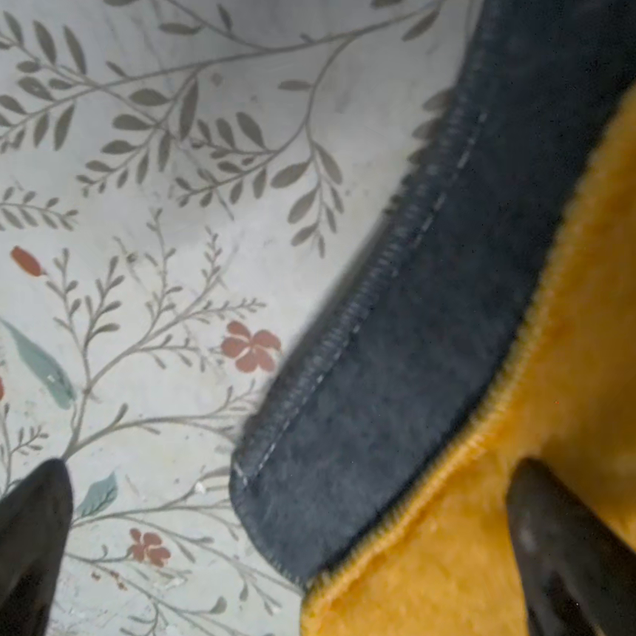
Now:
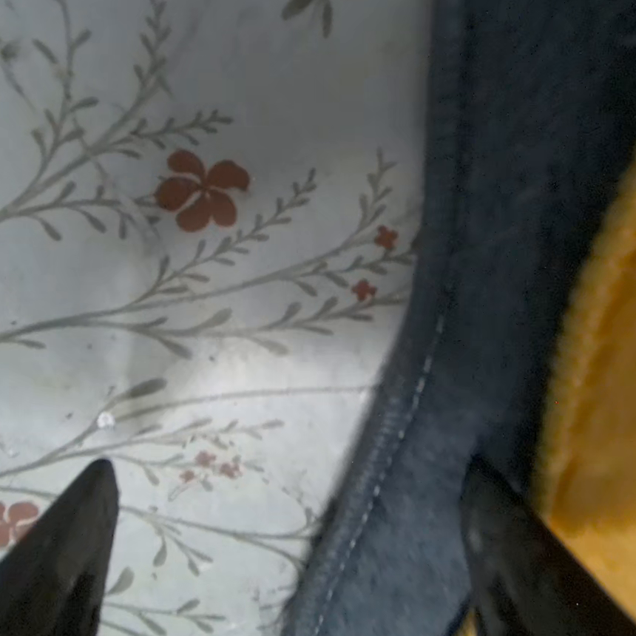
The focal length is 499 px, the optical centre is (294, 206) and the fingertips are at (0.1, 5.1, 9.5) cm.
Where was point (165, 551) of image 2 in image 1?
[246, 591]
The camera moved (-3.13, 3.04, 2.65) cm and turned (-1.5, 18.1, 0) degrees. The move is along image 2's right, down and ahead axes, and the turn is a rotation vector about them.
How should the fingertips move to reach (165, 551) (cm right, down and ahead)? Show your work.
Same point in image 1: (246, 591)
Lens distortion: small
Without the rotation = (246, 591) rotated by (1.5, -18.1, 0) degrees = (79, 602)
Shift in x = 79 - 165 = -86 px
Pixels from centre = 79 - 294 = -215 px
Depth = (focal length * move right - pixels from centre * move ahead) / shift = (499 * (-3.13) - (-215) * 2.65) / (-86) = (-1561.87 - (-569.75)) / (-86) = -992.12 / (-86) = 11.5 cm
Right of the camera: about -3.0 cm
Down from the camera: about 7.4 cm
From the fingertips = (right, down, depth) - fingertips = (-3.0, 7.4, 11.5) - (0.1, 5.1, 9.5) = (-3.1, 2.3, 2.0) cm
Would the fingertips close on that exact spot? no
